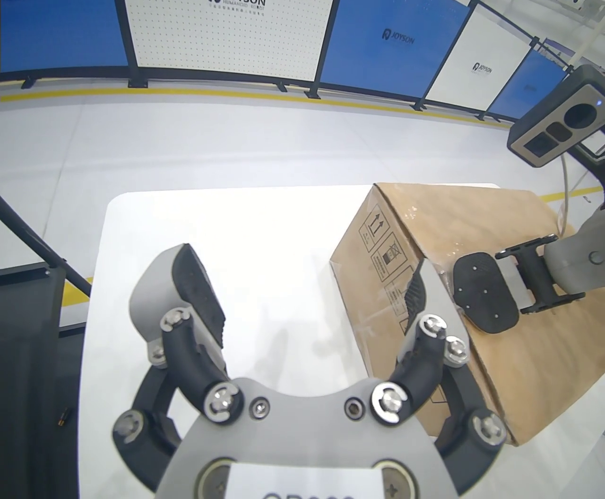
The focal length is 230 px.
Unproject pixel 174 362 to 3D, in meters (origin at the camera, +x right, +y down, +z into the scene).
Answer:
(-0.039, 0.033, 0.064)

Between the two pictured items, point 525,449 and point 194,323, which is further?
point 525,449

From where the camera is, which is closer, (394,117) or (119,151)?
(119,151)

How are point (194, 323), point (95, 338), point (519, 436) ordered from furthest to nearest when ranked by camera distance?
point (95, 338), point (519, 436), point (194, 323)

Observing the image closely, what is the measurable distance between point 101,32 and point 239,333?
90.00 inches

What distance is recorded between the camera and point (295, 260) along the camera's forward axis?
35.7cm

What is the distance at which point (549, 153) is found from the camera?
15.5 cm

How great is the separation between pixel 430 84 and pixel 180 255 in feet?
11.693

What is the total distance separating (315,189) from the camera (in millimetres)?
460

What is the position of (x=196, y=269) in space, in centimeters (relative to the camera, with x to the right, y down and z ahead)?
(-4.9, 0.9, 9.9)

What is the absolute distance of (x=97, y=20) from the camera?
1.258 m

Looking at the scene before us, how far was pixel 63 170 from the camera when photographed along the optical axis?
1067 mm

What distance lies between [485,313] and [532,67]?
487.1 centimetres

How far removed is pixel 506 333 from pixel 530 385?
3.9 centimetres

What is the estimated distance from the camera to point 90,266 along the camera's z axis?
2.826ft

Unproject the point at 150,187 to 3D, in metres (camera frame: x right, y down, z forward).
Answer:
(-0.827, -0.328, 1.146)

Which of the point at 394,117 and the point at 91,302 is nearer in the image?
the point at 91,302

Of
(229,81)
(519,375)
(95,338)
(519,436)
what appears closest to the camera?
(519,436)

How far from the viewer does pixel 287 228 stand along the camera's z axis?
38.8cm

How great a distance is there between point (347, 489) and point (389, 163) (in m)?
2.091

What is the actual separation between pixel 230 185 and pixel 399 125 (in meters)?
2.002

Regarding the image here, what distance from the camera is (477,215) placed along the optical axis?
0.252m

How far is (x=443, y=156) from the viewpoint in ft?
7.214
